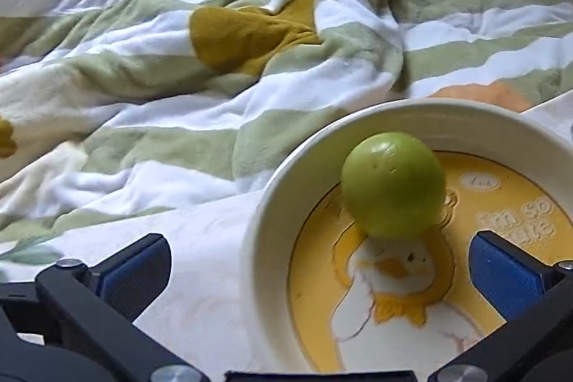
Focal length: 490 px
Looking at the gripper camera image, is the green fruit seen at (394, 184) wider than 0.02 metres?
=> yes
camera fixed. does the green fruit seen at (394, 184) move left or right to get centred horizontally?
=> left
